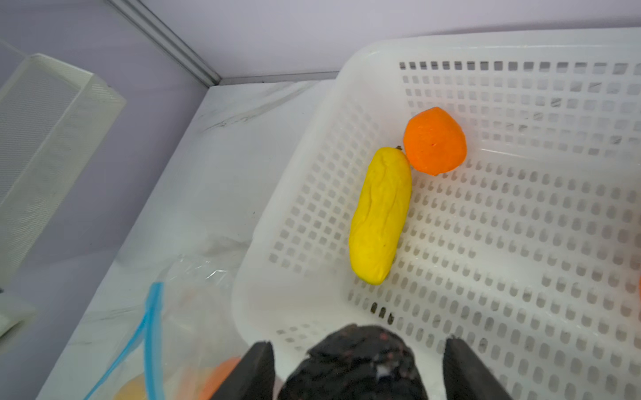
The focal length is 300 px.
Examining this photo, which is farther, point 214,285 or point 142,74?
point 142,74

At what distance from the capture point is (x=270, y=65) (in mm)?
559

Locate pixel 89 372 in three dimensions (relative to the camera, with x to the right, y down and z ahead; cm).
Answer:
(-33.8, 23.8, 50.1)

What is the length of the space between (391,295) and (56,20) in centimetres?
64.5

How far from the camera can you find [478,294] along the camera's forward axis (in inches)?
9.37

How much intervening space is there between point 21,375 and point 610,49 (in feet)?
2.855

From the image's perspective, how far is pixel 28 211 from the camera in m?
0.422

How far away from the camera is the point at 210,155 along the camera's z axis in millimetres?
558

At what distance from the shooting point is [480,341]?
22.7 cm

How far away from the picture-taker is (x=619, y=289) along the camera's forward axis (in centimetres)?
18.8

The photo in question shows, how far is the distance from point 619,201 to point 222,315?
16.57 inches

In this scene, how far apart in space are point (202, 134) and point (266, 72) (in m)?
0.167

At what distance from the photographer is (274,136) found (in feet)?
1.574

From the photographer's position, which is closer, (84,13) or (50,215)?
(50,215)

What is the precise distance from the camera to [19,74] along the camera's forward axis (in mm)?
483

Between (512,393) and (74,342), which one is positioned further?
(74,342)

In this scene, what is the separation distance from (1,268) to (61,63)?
25.6 cm

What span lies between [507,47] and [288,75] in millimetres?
405

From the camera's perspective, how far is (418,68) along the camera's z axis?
0.253m

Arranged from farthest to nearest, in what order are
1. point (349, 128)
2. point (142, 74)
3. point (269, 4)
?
1. point (142, 74)
2. point (269, 4)
3. point (349, 128)

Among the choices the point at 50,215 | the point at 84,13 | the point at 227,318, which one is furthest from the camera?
the point at 84,13

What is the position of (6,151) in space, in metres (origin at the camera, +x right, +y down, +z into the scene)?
(-0.447, -0.068, 0.486)

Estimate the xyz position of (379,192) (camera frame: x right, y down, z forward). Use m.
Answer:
(0.055, -0.007, 0.269)
